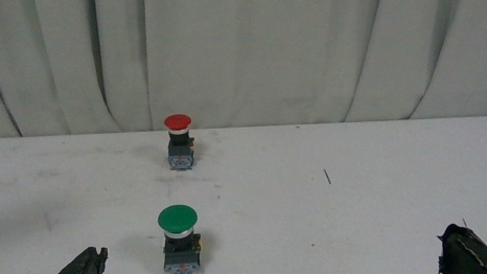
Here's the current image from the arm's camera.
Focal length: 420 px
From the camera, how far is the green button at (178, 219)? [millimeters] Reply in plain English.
The green button at (178, 219) has a depth from the camera of 412 mm.
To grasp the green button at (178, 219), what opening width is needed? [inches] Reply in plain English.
For the green button at (178, 219), the width is 1.5 in.
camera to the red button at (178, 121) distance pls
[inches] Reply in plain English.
From the lens, the red button at (178, 121) is about 23.1 in away.
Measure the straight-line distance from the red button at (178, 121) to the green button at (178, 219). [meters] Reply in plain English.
The real-world distance between the red button at (178, 121) and the green button at (178, 219) is approximately 0.207 m.
